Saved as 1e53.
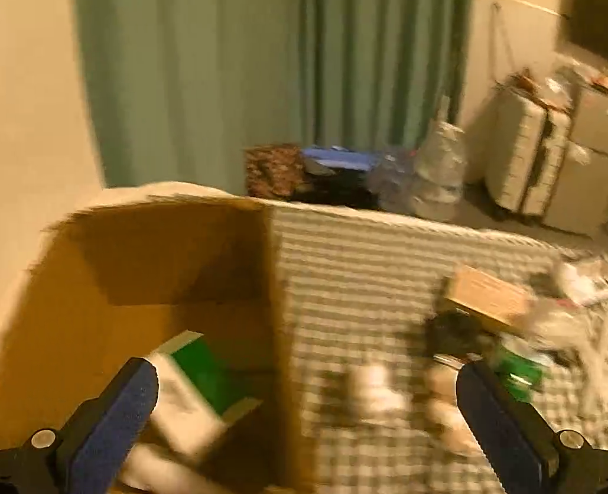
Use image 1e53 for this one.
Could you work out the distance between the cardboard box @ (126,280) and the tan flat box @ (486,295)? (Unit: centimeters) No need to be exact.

42 centimeters

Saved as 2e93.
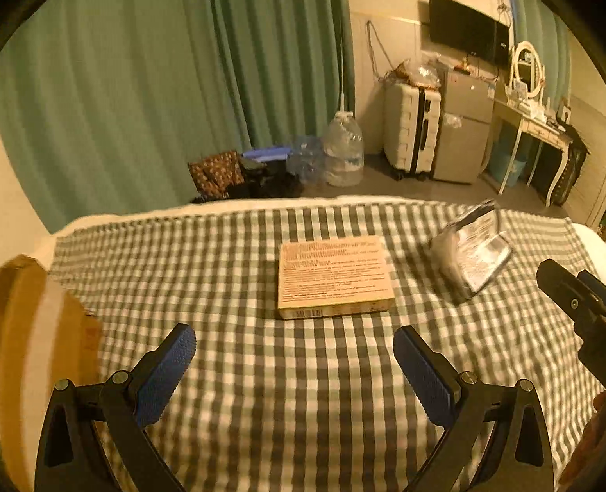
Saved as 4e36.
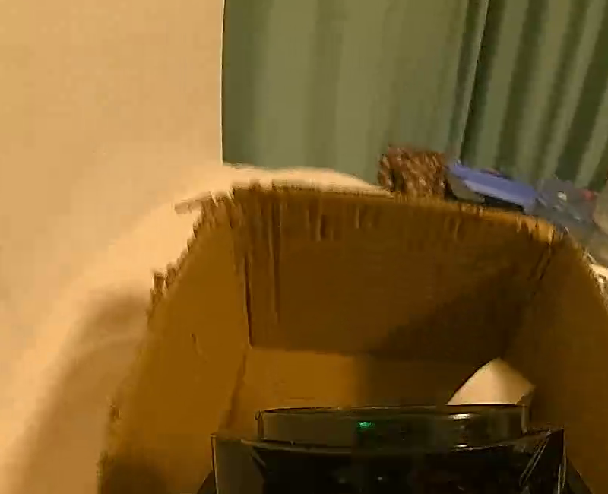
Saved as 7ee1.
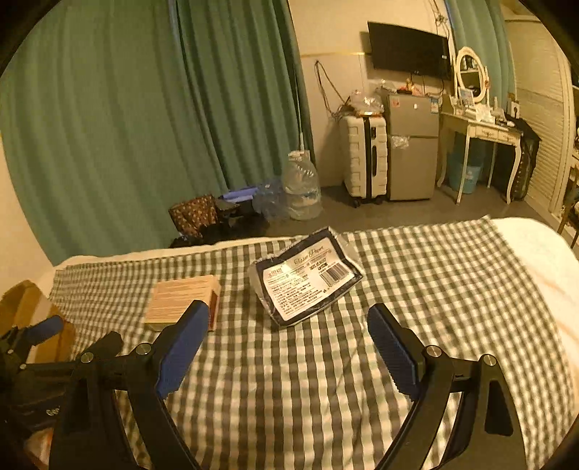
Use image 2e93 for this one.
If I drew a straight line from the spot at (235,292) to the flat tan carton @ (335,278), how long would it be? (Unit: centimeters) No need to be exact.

10 centimeters

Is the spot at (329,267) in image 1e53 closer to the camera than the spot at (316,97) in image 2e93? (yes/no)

yes

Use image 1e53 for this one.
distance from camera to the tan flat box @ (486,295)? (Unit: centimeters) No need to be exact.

40 centimeters

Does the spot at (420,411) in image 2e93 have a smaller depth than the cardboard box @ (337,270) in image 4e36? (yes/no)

yes

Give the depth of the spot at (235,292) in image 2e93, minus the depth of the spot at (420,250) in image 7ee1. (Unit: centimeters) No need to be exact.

-4 centimeters

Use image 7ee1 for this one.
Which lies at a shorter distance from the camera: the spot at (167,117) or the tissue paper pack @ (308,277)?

the tissue paper pack @ (308,277)

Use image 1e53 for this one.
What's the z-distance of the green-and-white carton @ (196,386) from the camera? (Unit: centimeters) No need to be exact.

26 centimeters

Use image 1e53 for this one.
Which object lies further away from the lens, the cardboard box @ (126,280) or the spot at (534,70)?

the spot at (534,70)

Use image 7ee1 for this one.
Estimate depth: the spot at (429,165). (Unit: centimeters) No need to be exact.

127 centimeters

